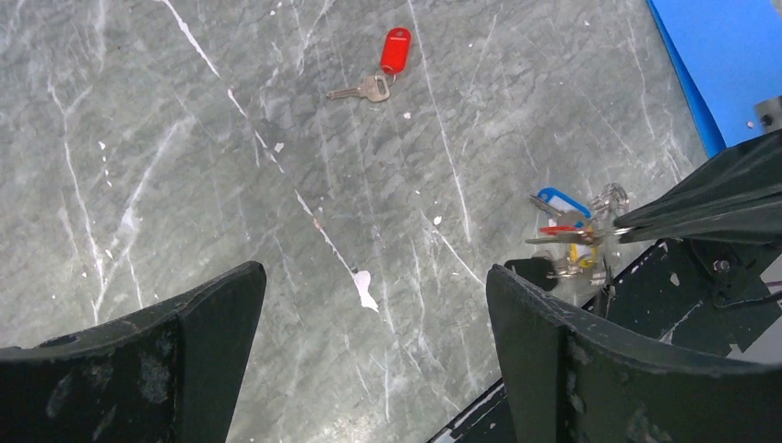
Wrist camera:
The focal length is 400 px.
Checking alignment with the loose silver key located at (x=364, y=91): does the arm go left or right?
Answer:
Left
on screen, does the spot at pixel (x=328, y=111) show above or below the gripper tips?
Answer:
Above
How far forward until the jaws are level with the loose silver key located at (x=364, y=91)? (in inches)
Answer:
8.7 inches
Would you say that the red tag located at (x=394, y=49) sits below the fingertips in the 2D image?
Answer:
No
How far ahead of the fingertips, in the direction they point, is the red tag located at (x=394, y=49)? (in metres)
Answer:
0.259 metres
